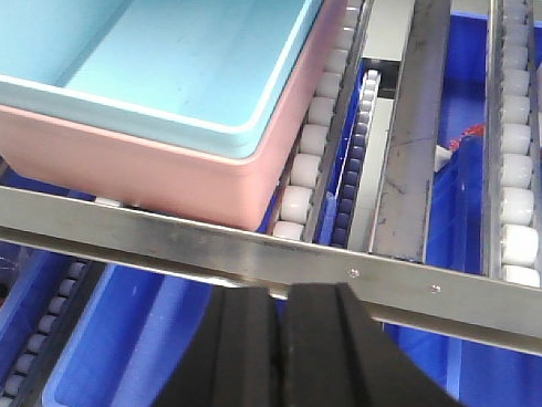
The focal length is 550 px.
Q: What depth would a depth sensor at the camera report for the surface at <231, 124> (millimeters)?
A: 462 mm
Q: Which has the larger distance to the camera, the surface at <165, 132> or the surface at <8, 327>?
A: The surface at <8, 327>
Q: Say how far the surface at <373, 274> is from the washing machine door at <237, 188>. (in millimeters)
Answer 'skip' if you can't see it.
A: skip
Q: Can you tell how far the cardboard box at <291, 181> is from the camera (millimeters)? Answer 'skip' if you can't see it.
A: skip
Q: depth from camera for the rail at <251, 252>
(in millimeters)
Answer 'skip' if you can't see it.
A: 424 mm
